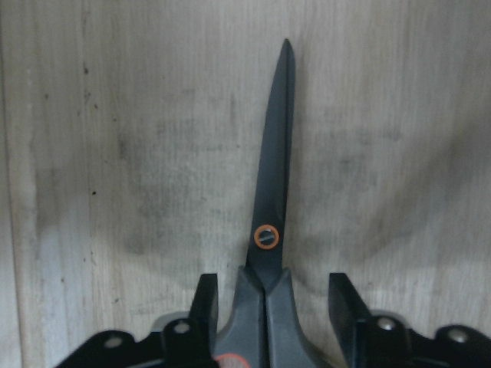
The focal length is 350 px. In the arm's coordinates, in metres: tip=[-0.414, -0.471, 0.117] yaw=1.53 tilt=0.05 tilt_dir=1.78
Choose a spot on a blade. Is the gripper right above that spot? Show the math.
Blade: pixel (271, 188)
Going straight down, the gripper lands at: (275, 312)
Error right in the picture ≈ -0.002 m
Error up in the picture ≈ 0.057 m
Picture right, in the arm's axes = (cos(yaw), sin(yaw)) = (cos(1.53), sin(1.53)) = (0.041, 0.999)
Picture up, in the arm's axes = (-sin(yaw), cos(yaw)) = (-0.999, 0.041)
Move = error right · picture right + error up · picture up = -0.002 · (0.041, 0.999) + 0.057 · (-0.999, 0.041) = (-0.057, 0.000) m
Target = tip + move = (-0.414, -0.471) + (-0.057, 0.000) = (-0.471, -0.471) m
Length of the move = √((-0.057)² + 0.000²) = 0.057 m
Lined up (within 0.02 m)? 0.057 ≥ 0.02, so no
